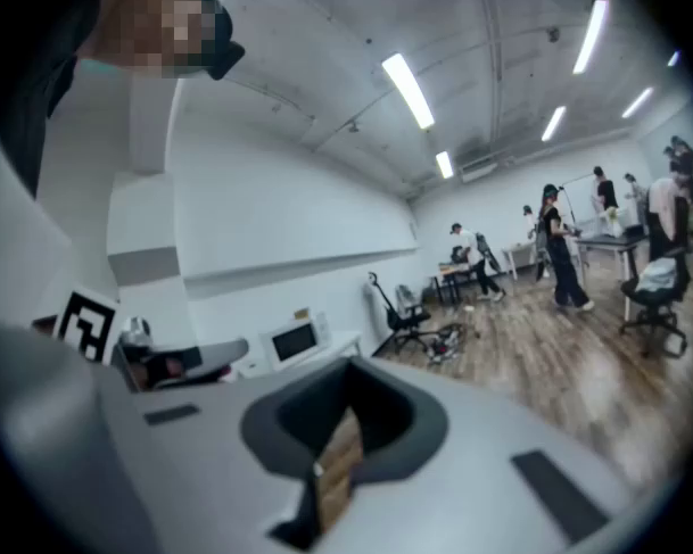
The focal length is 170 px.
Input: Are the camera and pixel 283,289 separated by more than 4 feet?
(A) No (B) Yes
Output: B
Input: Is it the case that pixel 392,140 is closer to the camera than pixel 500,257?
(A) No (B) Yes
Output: B
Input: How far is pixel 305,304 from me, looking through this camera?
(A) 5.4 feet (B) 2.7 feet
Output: A
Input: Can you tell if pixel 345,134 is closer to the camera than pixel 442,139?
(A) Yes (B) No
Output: A
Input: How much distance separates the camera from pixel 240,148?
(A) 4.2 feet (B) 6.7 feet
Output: A
